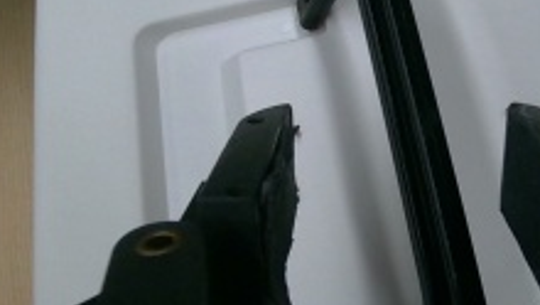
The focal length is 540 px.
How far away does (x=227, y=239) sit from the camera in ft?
0.246

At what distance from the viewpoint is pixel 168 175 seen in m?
0.177

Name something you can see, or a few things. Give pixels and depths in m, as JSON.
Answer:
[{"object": "handle", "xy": [408, 146], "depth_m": 0.111}]

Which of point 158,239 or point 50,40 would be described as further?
point 50,40

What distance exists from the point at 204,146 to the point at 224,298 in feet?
0.334

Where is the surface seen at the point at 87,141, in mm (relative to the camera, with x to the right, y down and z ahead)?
(-57, -4, 182)

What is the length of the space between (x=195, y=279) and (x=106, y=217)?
0.382 ft

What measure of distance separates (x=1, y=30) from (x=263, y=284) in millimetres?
357

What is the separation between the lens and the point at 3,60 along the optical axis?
36.7cm

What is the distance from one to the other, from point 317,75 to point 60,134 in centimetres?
8.6

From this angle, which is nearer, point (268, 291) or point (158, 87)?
point (268, 291)

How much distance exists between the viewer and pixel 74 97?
0.613ft

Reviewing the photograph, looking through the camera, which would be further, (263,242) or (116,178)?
(116,178)

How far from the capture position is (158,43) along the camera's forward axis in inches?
7.44

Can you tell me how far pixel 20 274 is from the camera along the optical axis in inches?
12.78

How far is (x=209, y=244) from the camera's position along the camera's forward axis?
0.248 feet

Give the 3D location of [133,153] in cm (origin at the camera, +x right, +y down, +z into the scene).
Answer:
(-4.2, 0.0, 17.7)

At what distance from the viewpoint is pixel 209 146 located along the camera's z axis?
0.176 metres
